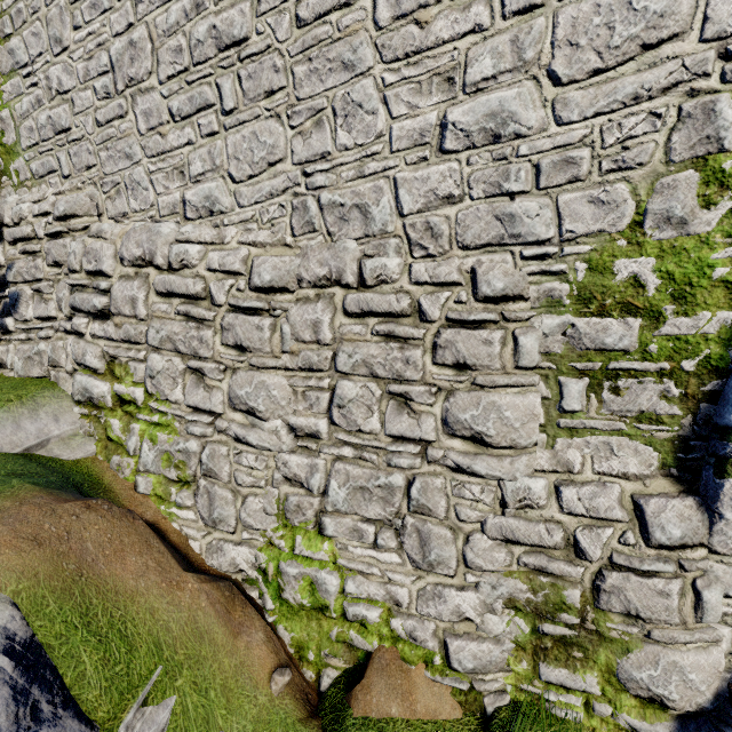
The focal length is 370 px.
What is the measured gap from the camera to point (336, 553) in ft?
14.1

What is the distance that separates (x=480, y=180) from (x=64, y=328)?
6381mm

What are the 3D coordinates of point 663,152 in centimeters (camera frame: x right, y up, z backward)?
(225, 161, -277)

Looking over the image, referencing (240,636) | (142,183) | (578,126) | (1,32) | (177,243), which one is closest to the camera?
(578,126)

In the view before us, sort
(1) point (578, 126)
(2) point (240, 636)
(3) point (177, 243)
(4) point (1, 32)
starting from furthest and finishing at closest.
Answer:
(4) point (1, 32), (3) point (177, 243), (2) point (240, 636), (1) point (578, 126)

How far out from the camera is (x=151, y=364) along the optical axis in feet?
16.1

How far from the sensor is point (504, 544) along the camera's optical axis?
12.1ft

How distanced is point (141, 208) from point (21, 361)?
3.57 m

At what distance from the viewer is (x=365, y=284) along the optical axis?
388 cm

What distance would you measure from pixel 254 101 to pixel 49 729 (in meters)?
5.85

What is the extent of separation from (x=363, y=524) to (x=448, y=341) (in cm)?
228

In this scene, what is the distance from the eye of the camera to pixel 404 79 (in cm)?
340

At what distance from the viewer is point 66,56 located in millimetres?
5145

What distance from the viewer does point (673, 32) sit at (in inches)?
102

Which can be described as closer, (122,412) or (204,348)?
(204,348)

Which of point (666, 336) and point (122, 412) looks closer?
point (666, 336)

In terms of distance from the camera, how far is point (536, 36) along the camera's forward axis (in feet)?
9.56

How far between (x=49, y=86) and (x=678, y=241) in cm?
825

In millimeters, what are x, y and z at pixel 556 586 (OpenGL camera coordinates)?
(1845, -2134, -3547)

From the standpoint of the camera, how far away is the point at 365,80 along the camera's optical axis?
354 centimetres

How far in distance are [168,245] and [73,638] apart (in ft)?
13.9

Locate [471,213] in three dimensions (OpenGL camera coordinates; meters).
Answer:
(1.00, 1.44, -3.44)

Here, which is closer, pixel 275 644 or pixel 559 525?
pixel 559 525
